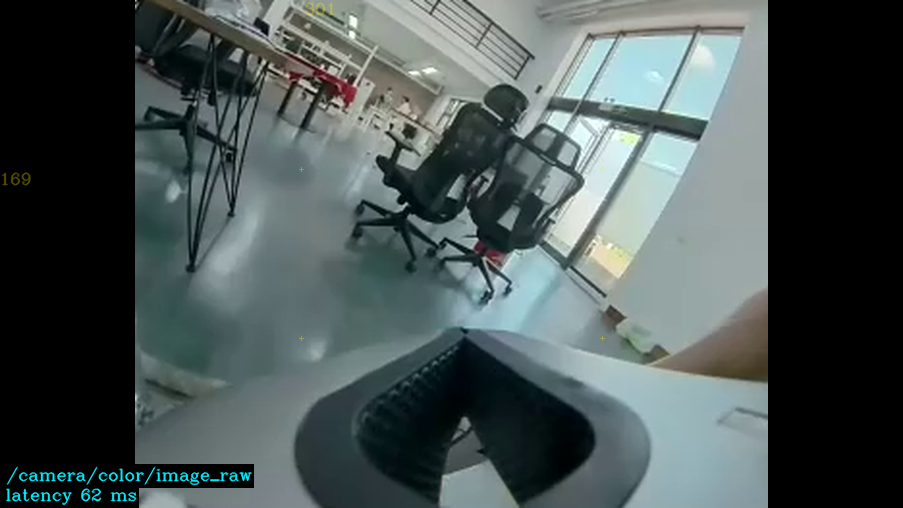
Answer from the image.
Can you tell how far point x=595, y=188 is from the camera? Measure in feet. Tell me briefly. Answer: It's roughly 13.9ft from the lens.
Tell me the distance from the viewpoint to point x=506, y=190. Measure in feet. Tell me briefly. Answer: It's 5.7ft away.
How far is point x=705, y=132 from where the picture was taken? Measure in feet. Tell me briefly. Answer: Looks like 8.4ft.
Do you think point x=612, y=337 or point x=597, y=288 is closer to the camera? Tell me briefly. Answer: Should be point x=612, y=337.
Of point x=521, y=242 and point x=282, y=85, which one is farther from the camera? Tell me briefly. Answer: I'd go with point x=282, y=85.
